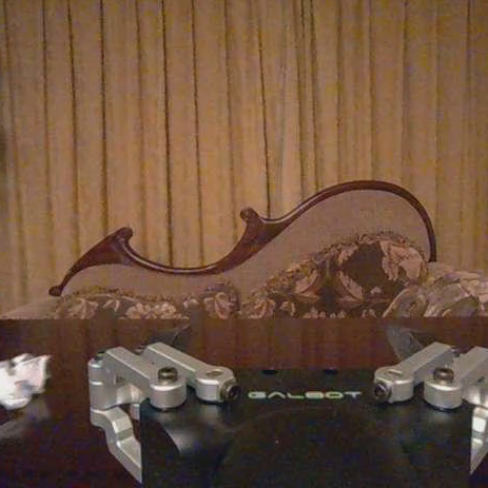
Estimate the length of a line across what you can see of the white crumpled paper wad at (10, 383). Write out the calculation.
Actual span: about 5.0 cm
Endpoints: (7, 409), (14, 357)
Span in the image = sqrt((14 - 7)^2 + (409 - 357)^2) = 52 px
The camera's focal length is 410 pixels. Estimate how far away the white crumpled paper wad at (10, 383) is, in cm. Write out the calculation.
Depth = focal length * actual span / span in the image = 410 * 5.0 / 52 = 39.4 cm
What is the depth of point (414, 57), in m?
2.26
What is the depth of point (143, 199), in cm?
234.8
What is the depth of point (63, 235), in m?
2.38
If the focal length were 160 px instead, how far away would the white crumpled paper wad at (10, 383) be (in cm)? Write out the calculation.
Depth = focal length * actual span / span in the image = 160 * 5.0 / 52 = 15.4 cm
